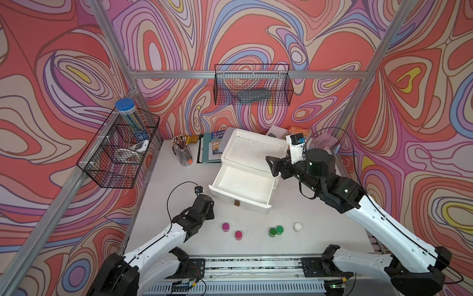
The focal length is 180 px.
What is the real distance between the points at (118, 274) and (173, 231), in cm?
15.7
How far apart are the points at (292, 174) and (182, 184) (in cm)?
44.1
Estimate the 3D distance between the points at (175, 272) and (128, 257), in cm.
24.7
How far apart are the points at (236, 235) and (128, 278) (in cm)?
47.6
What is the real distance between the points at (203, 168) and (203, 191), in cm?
30.6
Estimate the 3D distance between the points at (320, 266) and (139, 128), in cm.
96.3
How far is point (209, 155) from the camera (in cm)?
110.2
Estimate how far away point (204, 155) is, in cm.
110.6
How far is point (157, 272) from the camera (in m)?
0.540
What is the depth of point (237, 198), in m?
0.719
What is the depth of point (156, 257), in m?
0.485
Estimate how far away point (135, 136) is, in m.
0.815
